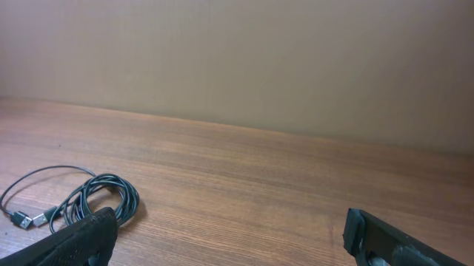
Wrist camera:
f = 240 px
How far sideways must you move the gripper to be aligned with the plug located at (20,219)?
A) 28.4 centimetres left
B) 28.4 centimetres right
Answer: A) 28.4 centimetres left
how far in front of the tool tip is the plug located at (20,219), along the approach
A) 4.5 centimetres
B) 16.5 centimetres
C) 8.6 centimetres
Answer: B) 16.5 centimetres
